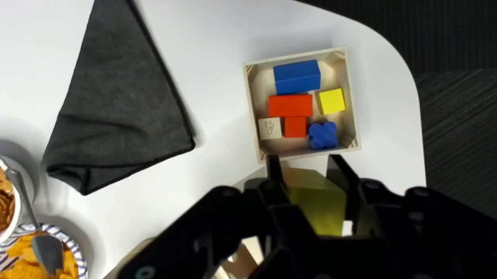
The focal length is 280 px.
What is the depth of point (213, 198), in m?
0.115
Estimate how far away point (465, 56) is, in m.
1.114
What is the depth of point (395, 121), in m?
0.414
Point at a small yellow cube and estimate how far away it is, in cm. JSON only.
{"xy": [332, 101], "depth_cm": 38.7}
